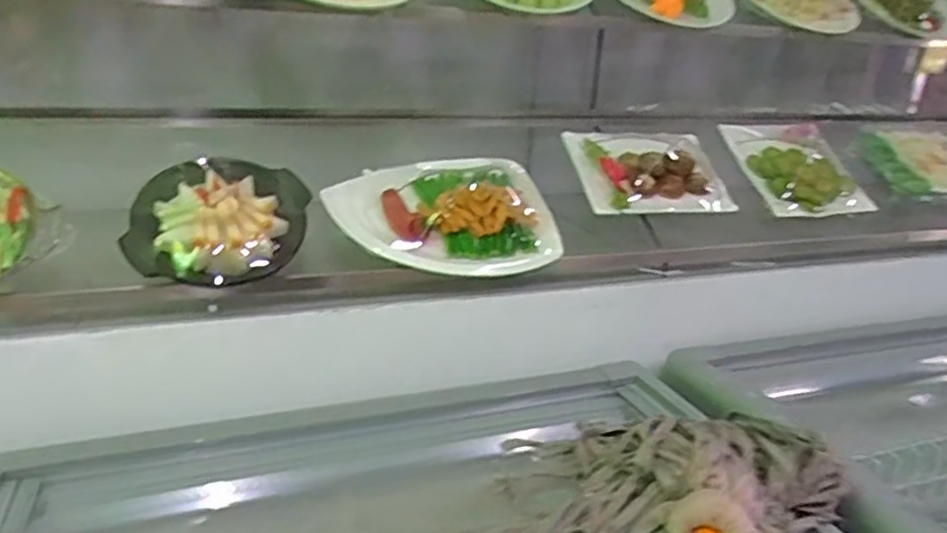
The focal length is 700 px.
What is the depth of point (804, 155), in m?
1.365
